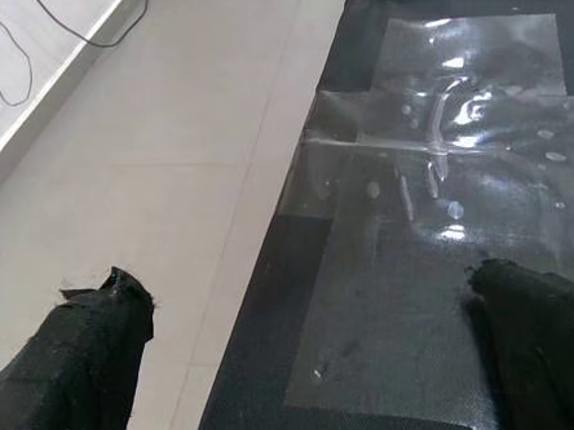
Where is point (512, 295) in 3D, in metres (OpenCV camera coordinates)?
(0.039, 0.014, 0.090)

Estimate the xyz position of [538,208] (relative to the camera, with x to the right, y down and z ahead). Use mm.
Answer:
(70, -2, 148)

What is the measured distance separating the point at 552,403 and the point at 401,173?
4.00 inches

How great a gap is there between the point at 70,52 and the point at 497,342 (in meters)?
1.51

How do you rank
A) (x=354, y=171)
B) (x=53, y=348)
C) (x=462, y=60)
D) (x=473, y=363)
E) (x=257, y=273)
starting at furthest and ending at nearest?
1. (x=462, y=60)
2. (x=354, y=171)
3. (x=257, y=273)
4. (x=473, y=363)
5. (x=53, y=348)

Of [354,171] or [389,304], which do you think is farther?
[354,171]

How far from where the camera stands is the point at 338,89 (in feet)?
0.68

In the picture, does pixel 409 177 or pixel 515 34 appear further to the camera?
pixel 515 34

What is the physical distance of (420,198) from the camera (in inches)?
6.21

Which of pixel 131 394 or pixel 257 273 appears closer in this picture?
pixel 131 394

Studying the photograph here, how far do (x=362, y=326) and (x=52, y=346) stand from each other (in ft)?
0.25

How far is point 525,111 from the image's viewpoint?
181mm

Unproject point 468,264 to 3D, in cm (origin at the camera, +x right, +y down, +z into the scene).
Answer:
(4.7, 1.3, 13.7)

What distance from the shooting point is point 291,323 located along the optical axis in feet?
0.43

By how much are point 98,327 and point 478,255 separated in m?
0.10

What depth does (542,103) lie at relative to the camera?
7.19 inches

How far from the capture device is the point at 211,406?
4.70 inches

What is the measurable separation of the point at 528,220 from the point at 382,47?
11.2cm

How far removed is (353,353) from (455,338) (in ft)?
0.08

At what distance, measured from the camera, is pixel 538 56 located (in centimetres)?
20.5

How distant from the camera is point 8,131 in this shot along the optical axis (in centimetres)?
118.9

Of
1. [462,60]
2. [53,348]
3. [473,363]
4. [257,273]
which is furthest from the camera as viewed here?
[462,60]

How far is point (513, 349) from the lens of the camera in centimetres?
8.8
